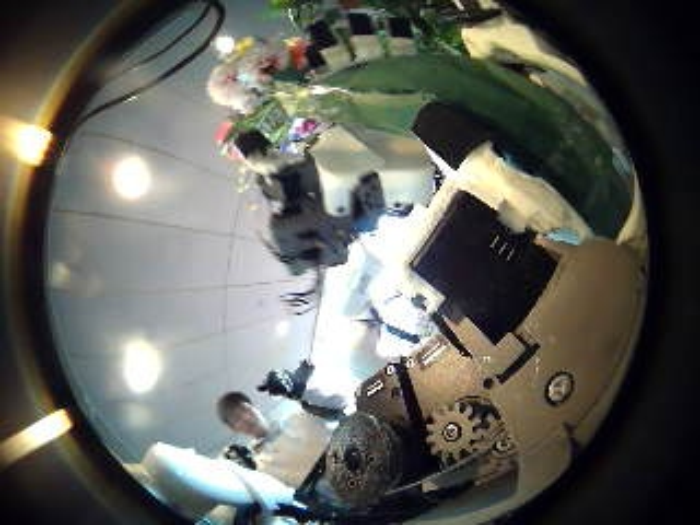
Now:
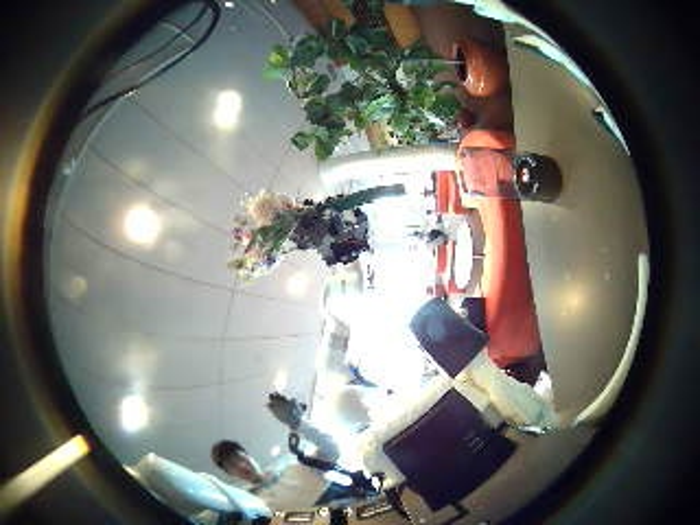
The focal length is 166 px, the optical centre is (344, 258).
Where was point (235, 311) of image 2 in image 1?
[235, 257]
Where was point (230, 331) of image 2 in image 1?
[231, 277]
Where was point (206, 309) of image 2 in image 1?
[205, 257]
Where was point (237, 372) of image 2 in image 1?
[240, 319]
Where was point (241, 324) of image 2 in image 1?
[242, 270]
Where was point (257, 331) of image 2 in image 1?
[258, 276]
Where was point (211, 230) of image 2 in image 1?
[205, 174]
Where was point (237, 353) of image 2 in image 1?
[239, 299]
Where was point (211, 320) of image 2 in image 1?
[211, 268]
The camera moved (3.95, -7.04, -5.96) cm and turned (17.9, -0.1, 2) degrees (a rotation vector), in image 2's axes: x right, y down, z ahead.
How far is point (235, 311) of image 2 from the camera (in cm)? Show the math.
Same point in image 1: (235, 257)
Lens distortion: too large to triangulate
Estimated depth ≈ 167.5 cm
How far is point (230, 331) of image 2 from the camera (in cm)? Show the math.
Same point in image 1: (231, 277)
Lens distortion: too large to triangulate
Estimated depth ≈ 159.3 cm
